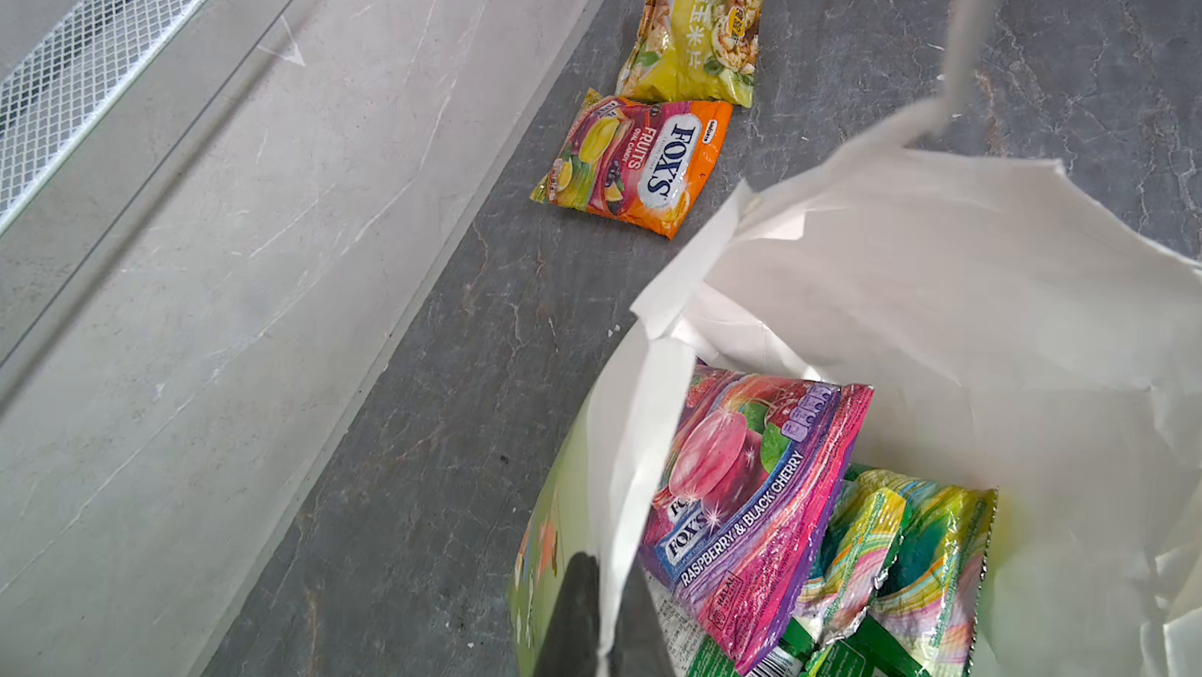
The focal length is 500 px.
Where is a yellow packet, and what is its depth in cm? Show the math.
Pixel: (697, 39)
Edge pixels: (639, 25), (758, 45)
Size in pixels = √((758 - 639)² + (45 - 25)²) = 121 px
Real size ≈ 11.7 cm
Depth = focal length × real size / size in pixels = 500 × 11.7 / 121 = 48.3 cm
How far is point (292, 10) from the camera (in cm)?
38.7
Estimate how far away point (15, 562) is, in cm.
33.6
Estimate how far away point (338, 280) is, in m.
0.469
